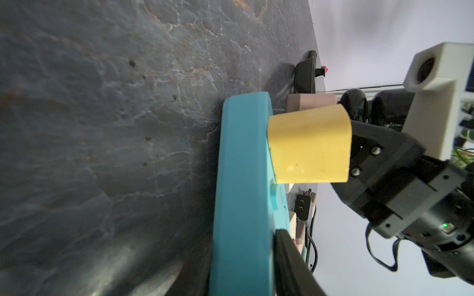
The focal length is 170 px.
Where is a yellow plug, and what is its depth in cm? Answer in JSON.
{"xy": [307, 146], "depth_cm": 8.3}
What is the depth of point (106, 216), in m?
0.065
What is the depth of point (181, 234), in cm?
9.7
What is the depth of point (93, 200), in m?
0.061
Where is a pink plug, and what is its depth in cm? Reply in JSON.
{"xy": [310, 102], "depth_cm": 12.7}
